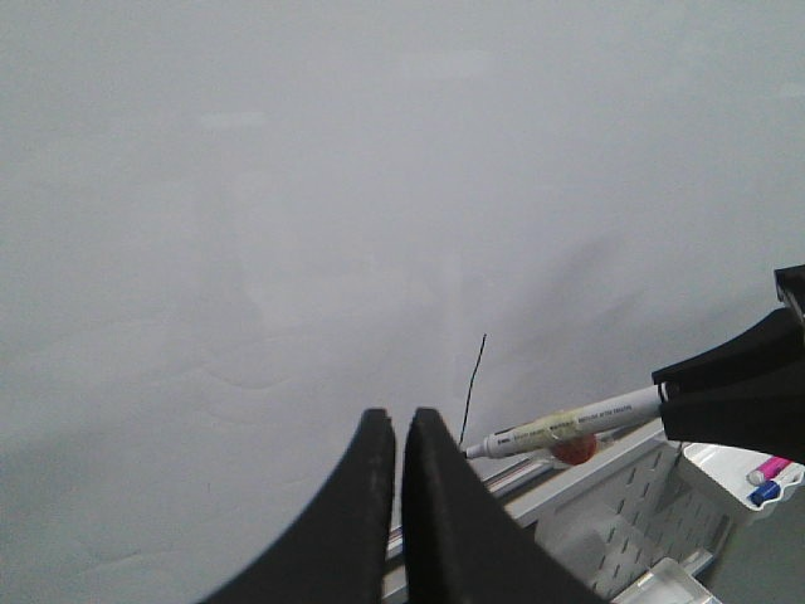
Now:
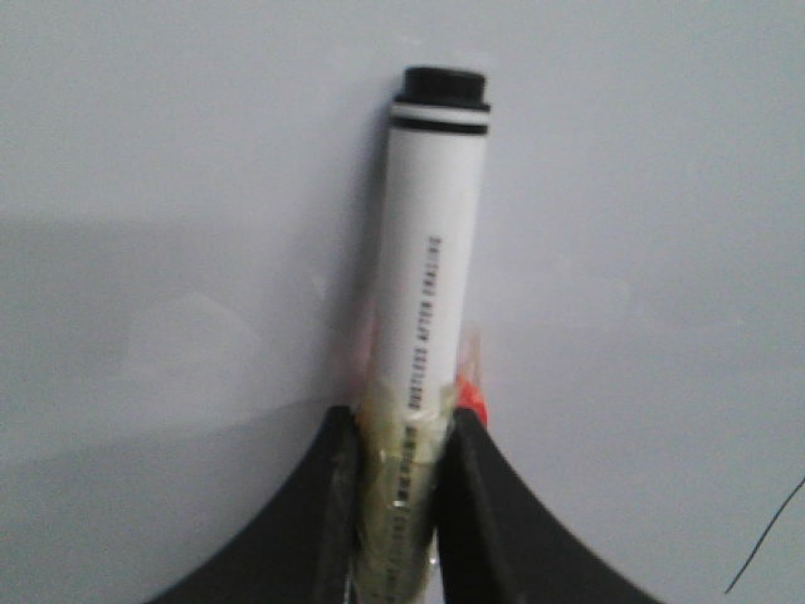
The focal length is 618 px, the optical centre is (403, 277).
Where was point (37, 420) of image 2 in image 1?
[39, 396]
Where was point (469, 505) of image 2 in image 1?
on the gripper
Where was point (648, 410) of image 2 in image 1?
[378, 329]
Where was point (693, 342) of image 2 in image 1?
[391, 287]
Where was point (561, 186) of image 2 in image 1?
[298, 223]
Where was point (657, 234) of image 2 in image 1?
[353, 236]
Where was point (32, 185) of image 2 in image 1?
[34, 271]
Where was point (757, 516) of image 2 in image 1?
[463, 380]
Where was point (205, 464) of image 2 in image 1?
[134, 406]
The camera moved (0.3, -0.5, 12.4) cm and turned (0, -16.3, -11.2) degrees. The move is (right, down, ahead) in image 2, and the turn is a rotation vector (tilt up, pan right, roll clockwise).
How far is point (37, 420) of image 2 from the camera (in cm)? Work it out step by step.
Match in image 1: (39, 396)
Lens distortion: small
Without the rotation = (39, 396) rotated by (0, 16.3, 11.2) degrees = (232, 334)
Shift in x = 232 − 37 = 195 px
Pixels from centre = 232 − 403 = -171 px
Depth = (focal length × move right − pixels from centre × move ahead) ÷ shift = (618 × 0.3 − (-171) × 12.4) ÷ 195 = (185.4 − (-2120.4)) ÷ 195 = 2305.8 ÷ 195 = 11.8 cm
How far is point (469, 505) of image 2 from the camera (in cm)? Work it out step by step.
Match in image 1: it moves with the camera, so can't triangulate
Estimated depth ≈ 8.2 cm
